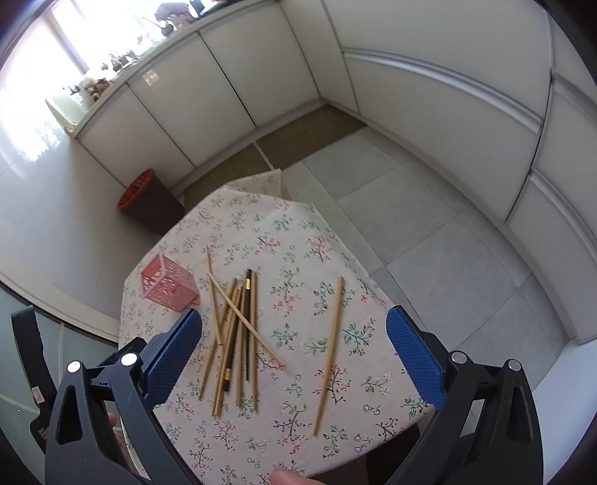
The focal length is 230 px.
Question: Point (324, 389) and point (166, 90): how much farther off is the second one? Report lengths in m.
Answer: The difference in camera distance, point (166, 90) minus point (324, 389), is 0.501 m.

Question: Which would the camera see as farther away: point (327, 373) or point (215, 162)?
Answer: Given point (327, 373) and point (215, 162), the farther one from the lens is point (215, 162).

Question: Guess how far point (185, 262) is from the lens. Report lengths in m.
Answer: In camera coordinates, point (185, 262) has a depth of 0.500 m.

Question: Is the separation between point (380, 333) and the camera under 0.6 m? (Y/N)
Answer: Y

Question: Give me the range from the camera to point (326, 170). Report lengths in m.
Answer: The distance from the camera to point (326, 170) is 0.867 m.

Question: Measure how far point (166, 90) and point (185, 262) are from each other. Report lengths in m.
Answer: The actual distance between point (166, 90) and point (185, 262) is close to 0.882 m.

